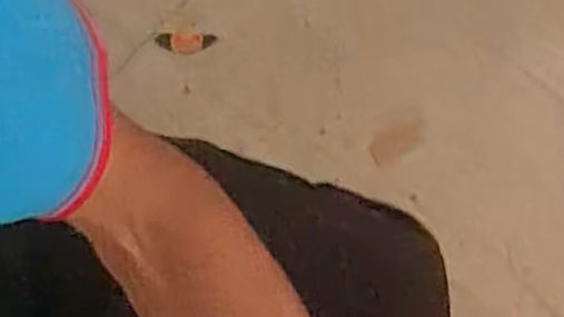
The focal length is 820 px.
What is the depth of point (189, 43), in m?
0.863
